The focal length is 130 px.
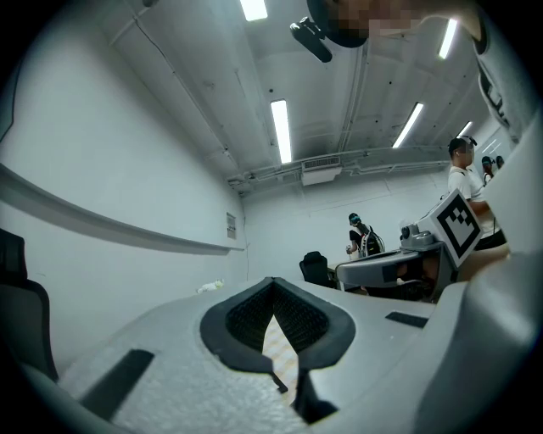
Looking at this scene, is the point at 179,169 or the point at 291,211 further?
the point at 291,211

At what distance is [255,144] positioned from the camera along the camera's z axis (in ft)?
7.78

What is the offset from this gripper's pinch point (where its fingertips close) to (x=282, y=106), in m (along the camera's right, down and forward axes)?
(0.087, -1.416, 1.187)

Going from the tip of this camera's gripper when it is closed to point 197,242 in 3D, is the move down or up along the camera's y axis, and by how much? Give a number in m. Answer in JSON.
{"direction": "down", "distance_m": 0.314}

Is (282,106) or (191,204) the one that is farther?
(191,204)

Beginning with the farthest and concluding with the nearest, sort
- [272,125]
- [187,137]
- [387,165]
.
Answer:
[387,165] > [272,125] > [187,137]

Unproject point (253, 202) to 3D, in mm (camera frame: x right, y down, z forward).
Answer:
(-616, -398, 3666)

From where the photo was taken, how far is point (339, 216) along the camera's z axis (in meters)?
3.19

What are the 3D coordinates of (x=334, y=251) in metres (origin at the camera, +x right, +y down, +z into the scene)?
(1.513, 0.896, 2.973)

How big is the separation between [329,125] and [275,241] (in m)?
3.01

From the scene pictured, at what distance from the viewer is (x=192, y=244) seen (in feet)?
5.48

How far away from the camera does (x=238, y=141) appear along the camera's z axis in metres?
2.23

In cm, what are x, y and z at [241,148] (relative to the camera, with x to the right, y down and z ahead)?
(-67.6, -137.5, 239.2)

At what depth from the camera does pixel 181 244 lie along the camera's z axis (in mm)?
1469

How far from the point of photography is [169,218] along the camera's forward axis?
1.21 m

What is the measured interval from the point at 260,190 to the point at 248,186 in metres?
0.44

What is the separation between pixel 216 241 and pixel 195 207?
0.70 m

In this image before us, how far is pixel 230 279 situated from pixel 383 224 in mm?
4131

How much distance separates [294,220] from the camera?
3.34 m

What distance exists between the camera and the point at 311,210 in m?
3.35

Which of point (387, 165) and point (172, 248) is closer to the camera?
point (172, 248)

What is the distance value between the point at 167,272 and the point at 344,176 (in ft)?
14.71

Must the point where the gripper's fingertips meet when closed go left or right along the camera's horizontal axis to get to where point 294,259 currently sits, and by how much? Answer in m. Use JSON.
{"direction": "right", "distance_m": 0.499}

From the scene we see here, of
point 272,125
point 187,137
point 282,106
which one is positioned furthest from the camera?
point 272,125

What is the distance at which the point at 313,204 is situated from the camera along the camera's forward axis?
3387mm

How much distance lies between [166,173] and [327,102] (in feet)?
9.16

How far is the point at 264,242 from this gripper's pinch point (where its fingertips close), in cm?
325.0
